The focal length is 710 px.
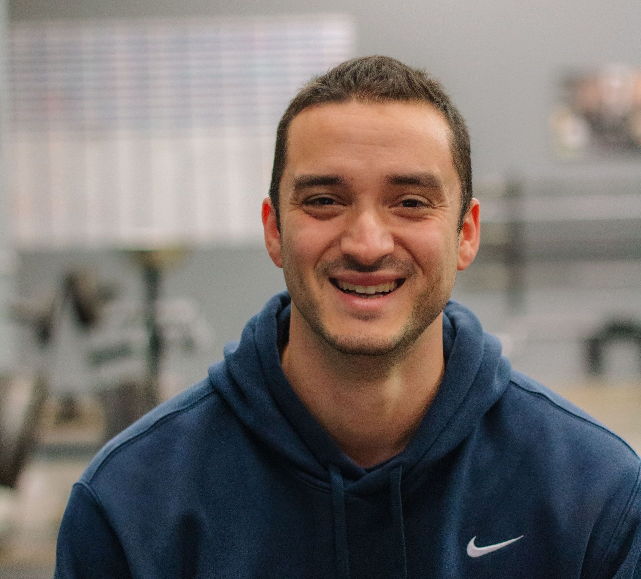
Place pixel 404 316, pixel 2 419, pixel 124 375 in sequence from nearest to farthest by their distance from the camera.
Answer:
pixel 404 316
pixel 2 419
pixel 124 375

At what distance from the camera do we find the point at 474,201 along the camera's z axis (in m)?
1.15

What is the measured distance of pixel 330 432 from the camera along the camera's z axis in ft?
3.64

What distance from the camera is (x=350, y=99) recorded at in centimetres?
101

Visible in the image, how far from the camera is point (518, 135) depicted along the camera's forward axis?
528 centimetres

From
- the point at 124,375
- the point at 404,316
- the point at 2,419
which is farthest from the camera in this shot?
the point at 124,375

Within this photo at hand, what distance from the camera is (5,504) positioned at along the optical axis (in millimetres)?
3131

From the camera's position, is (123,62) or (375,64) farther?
(123,62)

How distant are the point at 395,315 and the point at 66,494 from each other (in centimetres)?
276

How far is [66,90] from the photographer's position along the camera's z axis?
5.09 m

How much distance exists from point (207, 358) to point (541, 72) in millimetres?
3254

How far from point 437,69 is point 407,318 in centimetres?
462

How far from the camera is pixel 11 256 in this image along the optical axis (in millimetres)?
4949

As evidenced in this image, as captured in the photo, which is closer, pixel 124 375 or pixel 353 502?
pixel 353 502

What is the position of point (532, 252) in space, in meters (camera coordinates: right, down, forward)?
(1.55, -0.27, 5.17)

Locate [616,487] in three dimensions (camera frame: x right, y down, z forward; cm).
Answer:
(42, 28, 101)

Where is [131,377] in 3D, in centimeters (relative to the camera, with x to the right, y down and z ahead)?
(-104, 48, 388)

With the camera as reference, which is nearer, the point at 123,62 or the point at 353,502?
the point at 353,502

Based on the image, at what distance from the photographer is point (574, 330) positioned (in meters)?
5.21

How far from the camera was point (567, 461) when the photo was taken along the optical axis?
3.42 ft

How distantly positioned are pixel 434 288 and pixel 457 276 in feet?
14.7

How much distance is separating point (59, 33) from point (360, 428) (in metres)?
4.92

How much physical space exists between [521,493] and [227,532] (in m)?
0.43
